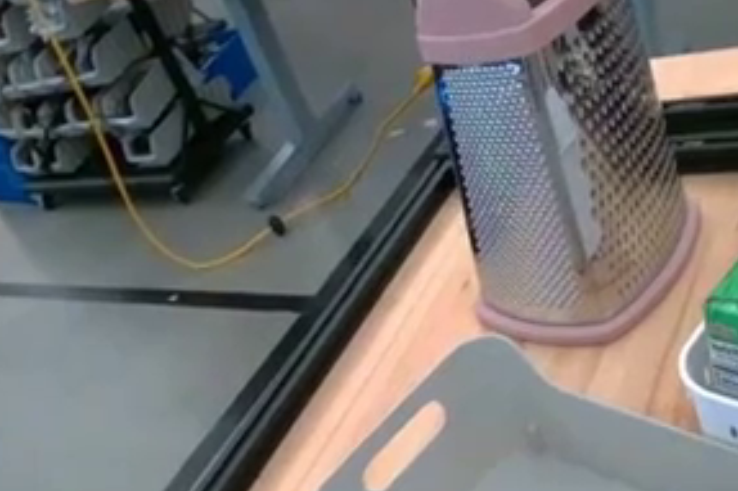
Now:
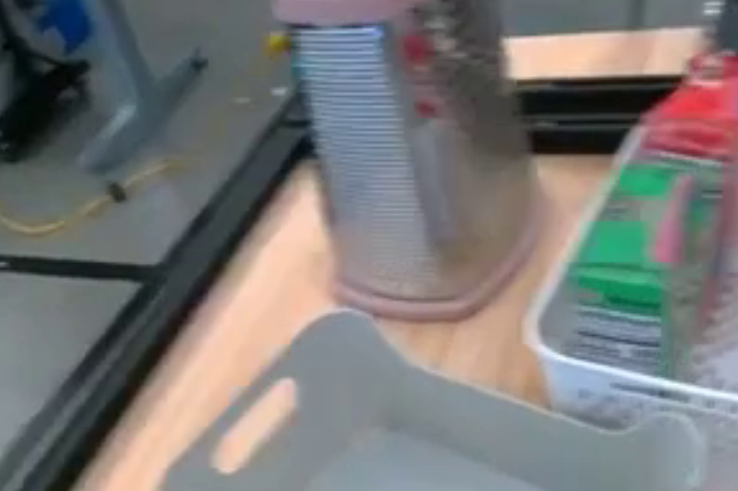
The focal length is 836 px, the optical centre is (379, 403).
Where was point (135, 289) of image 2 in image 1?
[293, 319]
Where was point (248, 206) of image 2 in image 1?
[398, 238]
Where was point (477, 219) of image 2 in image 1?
[622, 243]
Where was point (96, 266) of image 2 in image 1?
[259, 297]
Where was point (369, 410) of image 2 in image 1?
[513, 433]
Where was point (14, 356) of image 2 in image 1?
[185, 383]
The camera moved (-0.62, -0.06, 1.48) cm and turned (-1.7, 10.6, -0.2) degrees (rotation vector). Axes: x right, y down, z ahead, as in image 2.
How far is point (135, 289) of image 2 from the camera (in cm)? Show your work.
Match in image 1: (293, 319)
Lens distortion: small
With the camera's turn undone = (293, 319) rotated by (1.7, -10.6, 0.2) degrees = (132, 290)
Disparity in x = 132 − 135 = -3 px, too small to triangulate
Depth ≈ 217.3 cm
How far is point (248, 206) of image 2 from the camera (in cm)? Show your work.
Match in image 1: (398, 238)
Lens distortion: small
With the camera's turn undone = (398, 238) rotated by (1.7, -10.6, 0.2) degrees = (242, 209)
Disparity in x = 242 − 248 = -6 px, too small to triangulate
Depth ≈ 62.6 cm
